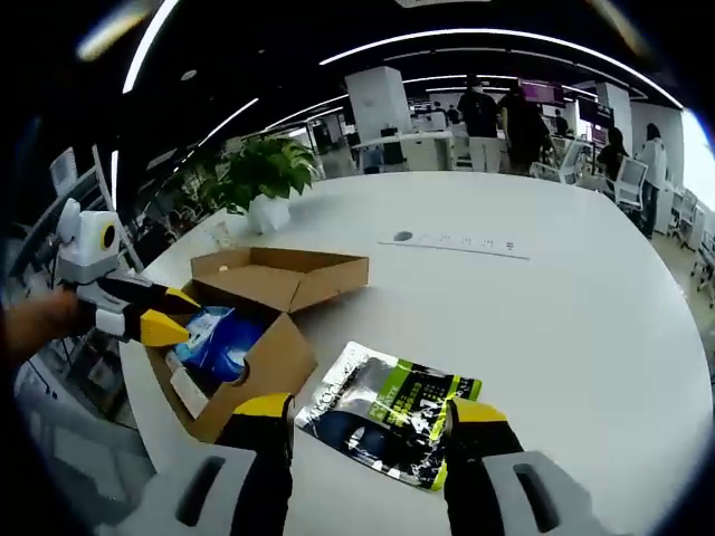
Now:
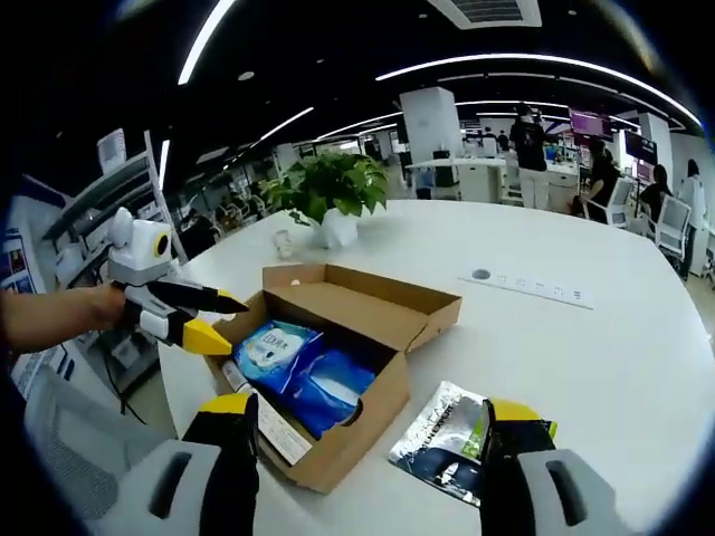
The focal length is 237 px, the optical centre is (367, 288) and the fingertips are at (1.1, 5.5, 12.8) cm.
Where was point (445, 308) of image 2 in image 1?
[332, 267]
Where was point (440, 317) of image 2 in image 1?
[330, 277]
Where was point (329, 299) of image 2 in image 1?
[243, 277]
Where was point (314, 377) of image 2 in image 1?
[226, 350]
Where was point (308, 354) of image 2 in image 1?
[221, 329]
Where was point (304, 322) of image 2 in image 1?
[222, 301]
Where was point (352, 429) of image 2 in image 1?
[245, 389]
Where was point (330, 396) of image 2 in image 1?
[233, 363]
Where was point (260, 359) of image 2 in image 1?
[191, 341]
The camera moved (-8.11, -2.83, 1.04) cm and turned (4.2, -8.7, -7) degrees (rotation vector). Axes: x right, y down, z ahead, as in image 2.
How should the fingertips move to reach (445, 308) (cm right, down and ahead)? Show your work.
Match in image 1: (332, 267)
Lens distortion: small
Without the rotation = (332, 267) rotated by (-4.2, 8.7, 7) degrees = (370, 283)
Disparity in x = 370 − 445 = -75 px
Pixels from centre = 370 − 367 = 3 px
Depth = (focal length × move right − pixels from centre × move ahead) ÷ disparity = (237 × (-8.11) − 3 × 1.04) ÷ (-75) = (-1922.07 − 3.12) ÷ (-75) = -1925.19 ÷ (-75) = 25.7 cm
Right of the camera ≈ 8.7 cm
Down from the camera ≈ 2.3 cm
From the fingertips = (right, down, depth) − fingertips = (8.7, 2.3, 25.7) − (1.1, 5.5, 12.8) = (7.6, -3.2, 12.9) cm
If I closed now, would that point be between the fingertips? no
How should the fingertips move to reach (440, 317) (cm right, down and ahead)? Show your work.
Match in image 1: (330, 277)
Lens distortion: small
Without the rotation = (330, 277) rotated by (-4.2, 8.7, 7) degrees = (367, 292)
Disparity in x = 367 − 440 = -73 px
Pixels from centre = 367 − 367 = 0 px
Depth = (focal length × move right − pixels from centre × move ahead) ÷ disparity = (237 × (-8.11) − 0 × 1.04) ÷ (-73) = (-1922.07 − 0) ÷ (-73) = -1922.07 ÷ (-73) = 26.3 cm
Right of the camera ≈ 8.5 cm
Down from the camera ≈ 3.4 cm
From the fingertips = (right, down, depth) − fingertips = (8.5, 3.4, 26.3) − (1.1, 5.5, 12.8) = (7.4, -2.1, 13.5) cm
If I closed now, would that point be between the fingertips? no
